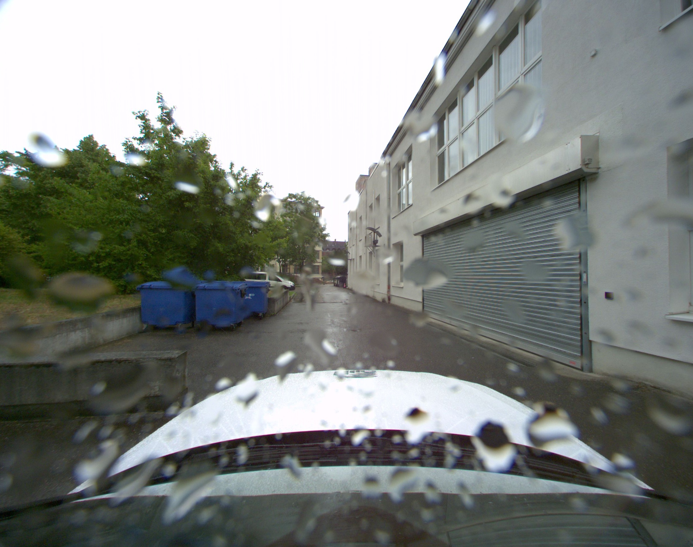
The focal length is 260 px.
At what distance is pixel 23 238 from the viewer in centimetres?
1092

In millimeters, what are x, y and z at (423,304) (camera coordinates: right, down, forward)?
(2890, 1268, 10372)

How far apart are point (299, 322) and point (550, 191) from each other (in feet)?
24.3

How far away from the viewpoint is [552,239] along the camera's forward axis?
4840 millimetres

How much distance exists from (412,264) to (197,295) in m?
8.31

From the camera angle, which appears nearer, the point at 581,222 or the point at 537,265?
the point at 581,222

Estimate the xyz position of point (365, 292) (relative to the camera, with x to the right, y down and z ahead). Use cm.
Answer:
(113, 156, 2038)

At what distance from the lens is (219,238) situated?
12.1 m

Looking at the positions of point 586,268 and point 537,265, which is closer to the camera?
point 586,268

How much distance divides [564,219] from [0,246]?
1828cm

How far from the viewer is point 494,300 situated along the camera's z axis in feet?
20.9

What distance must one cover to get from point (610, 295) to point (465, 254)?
3.87 m

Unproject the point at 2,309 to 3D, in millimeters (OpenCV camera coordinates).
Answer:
(-8889, 938, 6612)

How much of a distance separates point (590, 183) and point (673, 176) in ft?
2.93

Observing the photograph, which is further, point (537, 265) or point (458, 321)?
point (458, 321)

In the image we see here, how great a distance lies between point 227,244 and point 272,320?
5.24m

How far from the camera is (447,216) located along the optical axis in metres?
7.95

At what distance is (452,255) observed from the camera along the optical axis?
8273 mm

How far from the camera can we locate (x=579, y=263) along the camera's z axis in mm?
4337

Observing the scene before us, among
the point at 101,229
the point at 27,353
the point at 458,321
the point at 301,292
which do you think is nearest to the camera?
the point at 27,353

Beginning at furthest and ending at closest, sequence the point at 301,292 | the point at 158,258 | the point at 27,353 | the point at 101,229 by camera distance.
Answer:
the point at 301,292
the point at 158,258
the point at 101,229
the point at 27,353

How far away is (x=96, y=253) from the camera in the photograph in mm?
9187

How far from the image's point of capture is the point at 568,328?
4540 millimetres
